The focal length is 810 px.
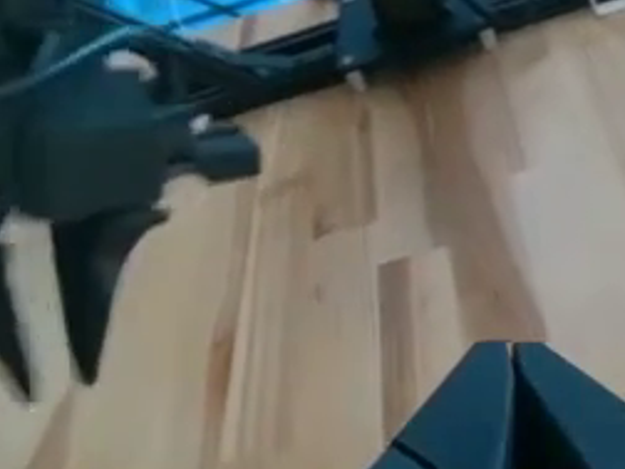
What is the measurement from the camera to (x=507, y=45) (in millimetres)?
596

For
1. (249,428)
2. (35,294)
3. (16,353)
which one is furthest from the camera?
(35,294)

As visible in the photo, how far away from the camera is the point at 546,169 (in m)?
0.479

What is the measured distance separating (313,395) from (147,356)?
4.92 inches

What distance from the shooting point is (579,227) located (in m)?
0.434

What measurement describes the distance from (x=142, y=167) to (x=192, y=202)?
32.7 centimetres

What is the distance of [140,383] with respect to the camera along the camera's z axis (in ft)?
1.596

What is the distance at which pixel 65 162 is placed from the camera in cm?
27.0

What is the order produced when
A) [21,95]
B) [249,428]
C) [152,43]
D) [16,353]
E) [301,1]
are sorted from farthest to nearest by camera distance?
[301,1] → [152,43] → [249,428] → [16,353] → [21,95]

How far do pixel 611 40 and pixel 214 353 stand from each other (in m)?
0.347

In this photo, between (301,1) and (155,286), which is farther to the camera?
(301,1)

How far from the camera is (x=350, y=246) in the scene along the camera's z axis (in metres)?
0.500

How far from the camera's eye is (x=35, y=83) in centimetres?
27.6

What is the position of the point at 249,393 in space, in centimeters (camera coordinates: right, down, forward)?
(-3.2, 8.6, 44.6)

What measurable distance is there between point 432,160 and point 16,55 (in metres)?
0.299

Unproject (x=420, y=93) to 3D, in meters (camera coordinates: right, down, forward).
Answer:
(0.082, -0.106, 0.597)

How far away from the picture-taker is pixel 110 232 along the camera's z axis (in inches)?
12.71

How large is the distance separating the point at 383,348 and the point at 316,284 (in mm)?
76

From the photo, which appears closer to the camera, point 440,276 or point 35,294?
point 440,276

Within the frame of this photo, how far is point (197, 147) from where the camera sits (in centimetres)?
33.2

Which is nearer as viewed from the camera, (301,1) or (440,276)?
(440,276)

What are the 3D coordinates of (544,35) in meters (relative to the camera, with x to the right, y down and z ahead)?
(0.176, -0.150, 0.588)

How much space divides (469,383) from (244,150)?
27.0 cm
